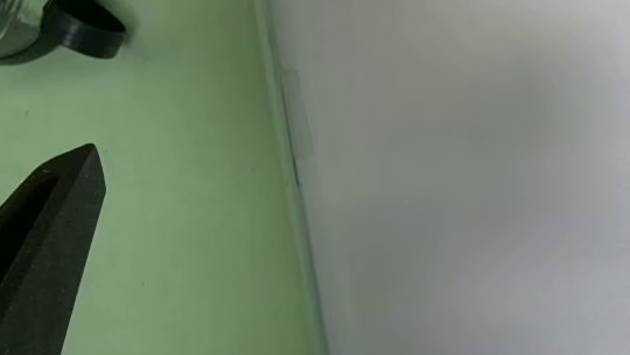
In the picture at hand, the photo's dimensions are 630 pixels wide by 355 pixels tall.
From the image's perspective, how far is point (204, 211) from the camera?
0.284 metres

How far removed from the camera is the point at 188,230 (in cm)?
28.7

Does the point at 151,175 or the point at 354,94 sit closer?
the point at 354,94

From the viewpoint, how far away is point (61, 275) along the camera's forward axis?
0.102 m

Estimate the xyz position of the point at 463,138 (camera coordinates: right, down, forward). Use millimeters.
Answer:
(49, -13, 250)

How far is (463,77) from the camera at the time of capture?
0.249 metres

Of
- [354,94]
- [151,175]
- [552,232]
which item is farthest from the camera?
[151,175]

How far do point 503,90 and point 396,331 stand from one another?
8.9 cm

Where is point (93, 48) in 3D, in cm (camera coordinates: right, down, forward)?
(-7.6, -4.4, 26.3)

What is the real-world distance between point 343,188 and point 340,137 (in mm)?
18

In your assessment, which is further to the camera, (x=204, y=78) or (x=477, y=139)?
(x=204, y=78)

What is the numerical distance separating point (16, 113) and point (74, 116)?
0.029 meters

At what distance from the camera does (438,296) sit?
0.256 m

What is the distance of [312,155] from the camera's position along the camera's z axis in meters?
0.269

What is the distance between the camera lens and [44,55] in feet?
0.937

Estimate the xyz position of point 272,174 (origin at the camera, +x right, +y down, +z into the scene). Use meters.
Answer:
(-0.015, -0.001, 0.274)

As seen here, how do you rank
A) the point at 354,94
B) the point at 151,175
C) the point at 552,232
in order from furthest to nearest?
the point at 151,175, the point at 354,94, the point at 552,232

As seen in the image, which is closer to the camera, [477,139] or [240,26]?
[477,139]

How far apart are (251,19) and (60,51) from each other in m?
0.084

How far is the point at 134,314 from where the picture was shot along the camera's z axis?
0.298m

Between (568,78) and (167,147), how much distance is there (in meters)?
0.146

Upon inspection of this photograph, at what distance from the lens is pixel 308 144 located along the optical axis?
269 mm
